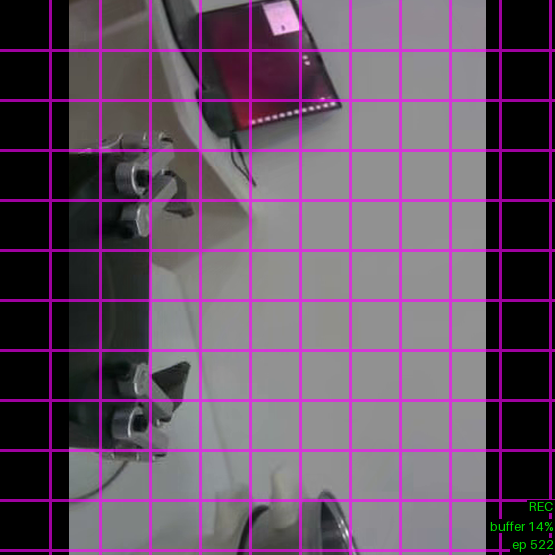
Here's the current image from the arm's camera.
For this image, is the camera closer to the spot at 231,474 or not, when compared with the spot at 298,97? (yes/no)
yes
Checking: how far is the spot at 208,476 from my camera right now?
Looks like 63.0 cm.
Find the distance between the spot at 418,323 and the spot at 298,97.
My estimate is 55.6 cm.
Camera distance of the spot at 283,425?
The camera is 71.1 cm from the spot at 283,425.
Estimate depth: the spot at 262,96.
84.2 cm.
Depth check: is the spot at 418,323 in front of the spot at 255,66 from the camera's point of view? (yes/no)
yes
